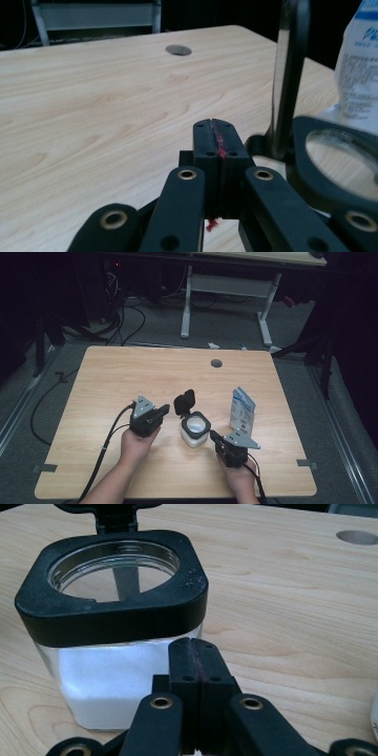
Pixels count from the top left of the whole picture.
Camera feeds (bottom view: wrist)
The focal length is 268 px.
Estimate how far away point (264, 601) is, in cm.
23.5
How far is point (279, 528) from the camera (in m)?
0.360
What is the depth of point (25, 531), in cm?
39.4
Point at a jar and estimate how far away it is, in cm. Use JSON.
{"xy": [113, 636], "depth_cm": 10.2}
